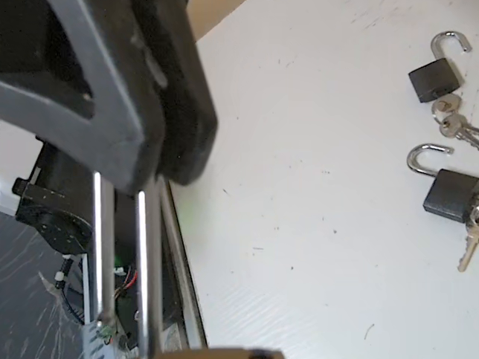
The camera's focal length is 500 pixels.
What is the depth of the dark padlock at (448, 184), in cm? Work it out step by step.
True span ≈ 5.5 cm
Edges: (409, 168), (477, 196)
Span in pixels = √((477 - 409)² + (196 - 168)²) = 74 px
Distance from the camera = focal length · true span / span in pixels = 500 · 5.5 / 74 = 37.2 cm
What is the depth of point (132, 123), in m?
0.08
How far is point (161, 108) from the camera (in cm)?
9.2
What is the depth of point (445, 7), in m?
0.46
